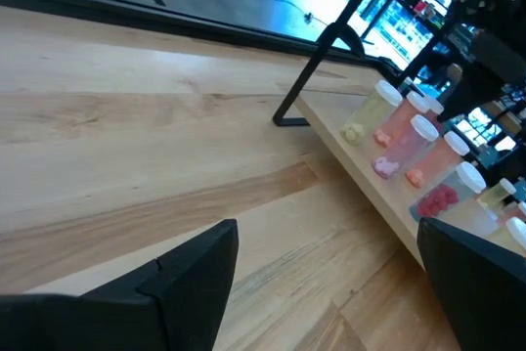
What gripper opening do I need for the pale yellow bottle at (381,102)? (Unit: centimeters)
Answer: about 2.4 cm
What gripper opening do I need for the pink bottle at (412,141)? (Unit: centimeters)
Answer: about 2.5 cm
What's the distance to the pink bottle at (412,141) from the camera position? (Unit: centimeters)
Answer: about 27.6 cm
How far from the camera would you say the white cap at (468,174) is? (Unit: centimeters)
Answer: about 25.4 cm
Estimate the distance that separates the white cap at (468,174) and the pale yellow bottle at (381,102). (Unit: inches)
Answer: about 3.7 in
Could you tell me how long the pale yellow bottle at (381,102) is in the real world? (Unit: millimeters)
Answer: about 63 mm
